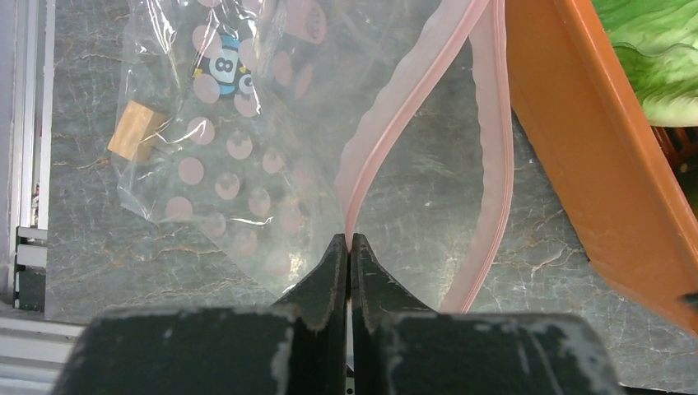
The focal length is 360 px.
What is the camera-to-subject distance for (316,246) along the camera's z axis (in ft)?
1.125

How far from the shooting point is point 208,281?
349mm

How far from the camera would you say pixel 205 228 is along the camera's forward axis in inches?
13.55

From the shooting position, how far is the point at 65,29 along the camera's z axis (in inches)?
13.06

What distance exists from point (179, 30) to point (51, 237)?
23.9 cm

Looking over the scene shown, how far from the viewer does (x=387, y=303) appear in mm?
81

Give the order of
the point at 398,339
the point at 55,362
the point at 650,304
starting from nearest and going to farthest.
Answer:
the point at 398,339
the point at 650,304
the point at 55,362

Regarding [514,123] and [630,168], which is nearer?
[630,168]

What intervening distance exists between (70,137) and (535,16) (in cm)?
40.5

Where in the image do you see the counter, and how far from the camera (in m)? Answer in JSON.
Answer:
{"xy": [107, 239], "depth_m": 0.347}

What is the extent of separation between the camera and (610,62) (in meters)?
0.166

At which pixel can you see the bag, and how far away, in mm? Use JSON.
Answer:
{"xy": [239, 165], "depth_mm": 340}

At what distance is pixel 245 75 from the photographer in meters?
0.332

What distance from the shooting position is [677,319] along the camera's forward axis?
0.756ft

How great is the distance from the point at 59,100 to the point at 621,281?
1.719 feet

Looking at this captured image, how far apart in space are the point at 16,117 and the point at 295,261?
12.59 inches

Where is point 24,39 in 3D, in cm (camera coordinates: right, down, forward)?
(-31.8, -15.3, 34.0)

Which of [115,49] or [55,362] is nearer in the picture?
[115,49]

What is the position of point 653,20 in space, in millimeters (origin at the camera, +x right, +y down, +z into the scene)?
(166, -99, 196)

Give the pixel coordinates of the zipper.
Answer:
(374, 156)
